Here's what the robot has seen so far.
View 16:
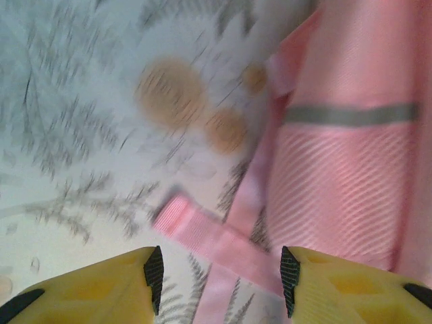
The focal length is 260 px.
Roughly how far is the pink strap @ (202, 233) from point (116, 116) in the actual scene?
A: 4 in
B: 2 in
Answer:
A
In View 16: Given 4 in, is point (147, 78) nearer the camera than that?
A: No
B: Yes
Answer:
A
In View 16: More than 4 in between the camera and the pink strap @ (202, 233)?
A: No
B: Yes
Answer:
B
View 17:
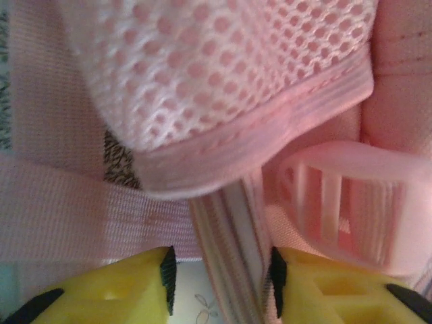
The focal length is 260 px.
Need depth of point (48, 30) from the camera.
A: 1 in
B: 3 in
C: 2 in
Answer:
B
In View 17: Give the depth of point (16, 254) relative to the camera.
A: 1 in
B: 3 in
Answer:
B
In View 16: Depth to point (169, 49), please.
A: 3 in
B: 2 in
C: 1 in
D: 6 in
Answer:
D
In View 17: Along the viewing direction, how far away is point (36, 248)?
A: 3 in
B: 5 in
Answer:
A
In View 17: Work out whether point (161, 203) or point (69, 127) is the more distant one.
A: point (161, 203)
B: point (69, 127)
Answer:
A
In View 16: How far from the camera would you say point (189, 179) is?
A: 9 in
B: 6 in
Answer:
B
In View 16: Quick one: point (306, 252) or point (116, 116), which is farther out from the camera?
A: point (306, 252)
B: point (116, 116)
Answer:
B
